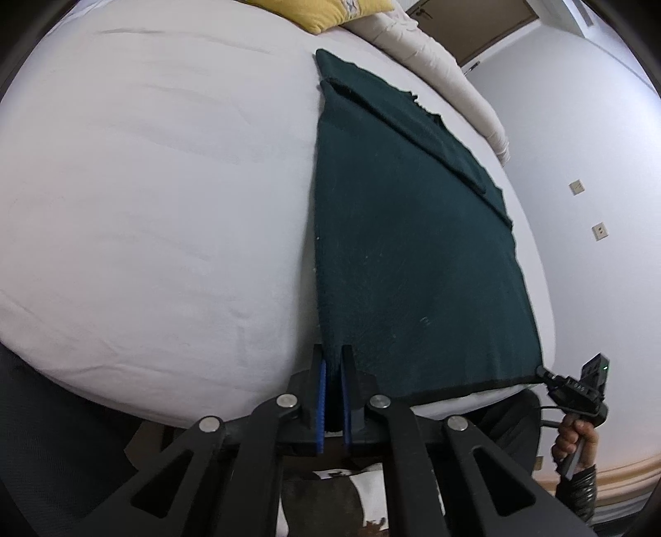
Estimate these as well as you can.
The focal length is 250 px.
What is the true 3D distance from the spot at column 346, row 234 to the spot at column 372, row 418?
Answer: About 12.0 centimeters.
How long would a straight line from the spot at column 390, row 88 to the spot at column 217, row 207 be?
Answer: About 40.0 centimeters.
How much more depth does the spot at column 356, row 109 have than the spot at column 346, row 234?
Answer: About 7.8 centimeters.
Compute the depth of the spot at column 488, row 249 in camera coordinates.
Answer: About 29.1 centimeters.
Is the spot at column 372, row 418 less than 6 centimeters away from where the picture was taken?
Answer: No.
Is the spot at column 217, row 207 out past 20 centimeters from the camera?
Answer: No.
Looking at this photo, what's the depth of the spot at column 407, row 352?
Answer: About 15.5 centimeters.
Say how far the spot at column 356, row 109 is from the spot at column 488, row 249.
Answer: About 24.7 centimeters.
